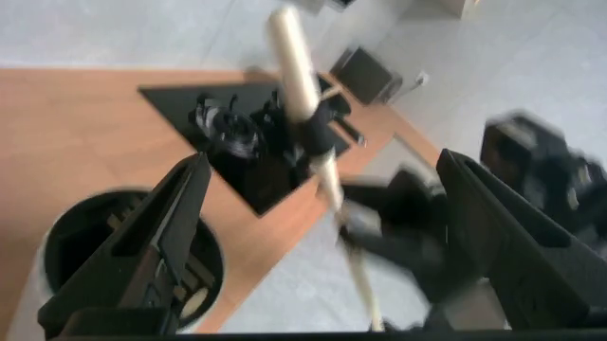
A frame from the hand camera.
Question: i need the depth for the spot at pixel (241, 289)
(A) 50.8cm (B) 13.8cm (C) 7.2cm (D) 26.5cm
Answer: A

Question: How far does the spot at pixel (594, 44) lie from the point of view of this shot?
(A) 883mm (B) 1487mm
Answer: B

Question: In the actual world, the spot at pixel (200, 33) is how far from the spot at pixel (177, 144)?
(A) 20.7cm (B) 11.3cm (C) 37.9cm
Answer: C

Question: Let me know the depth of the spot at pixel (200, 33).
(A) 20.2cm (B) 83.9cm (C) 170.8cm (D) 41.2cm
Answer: B

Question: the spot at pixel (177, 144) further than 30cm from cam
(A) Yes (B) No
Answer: A

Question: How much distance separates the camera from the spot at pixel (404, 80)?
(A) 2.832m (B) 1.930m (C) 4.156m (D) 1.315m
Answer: B

